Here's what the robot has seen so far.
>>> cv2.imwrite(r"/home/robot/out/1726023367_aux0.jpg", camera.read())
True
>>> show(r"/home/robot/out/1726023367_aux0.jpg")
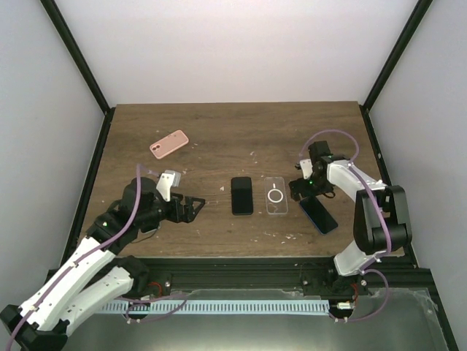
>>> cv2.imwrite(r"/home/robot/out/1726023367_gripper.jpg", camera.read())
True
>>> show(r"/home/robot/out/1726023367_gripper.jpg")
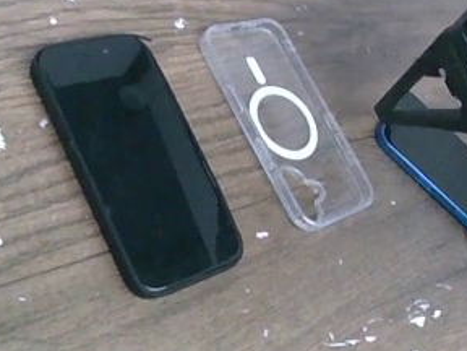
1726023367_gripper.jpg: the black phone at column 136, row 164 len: 0.15 meters
